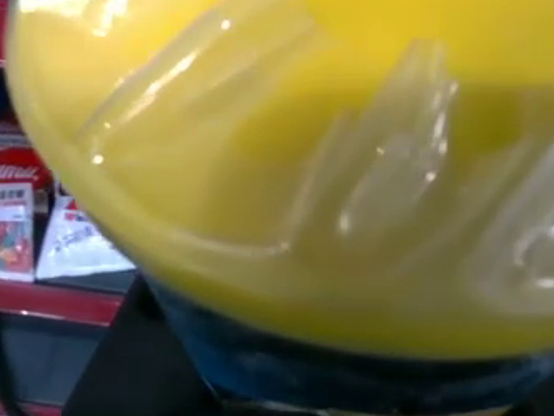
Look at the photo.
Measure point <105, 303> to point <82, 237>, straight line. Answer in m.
0.086
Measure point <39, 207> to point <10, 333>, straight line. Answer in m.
0.465
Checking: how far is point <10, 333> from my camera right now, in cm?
104.1
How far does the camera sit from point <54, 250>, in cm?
67.5
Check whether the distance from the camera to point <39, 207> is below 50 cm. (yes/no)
No
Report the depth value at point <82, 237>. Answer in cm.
67.8
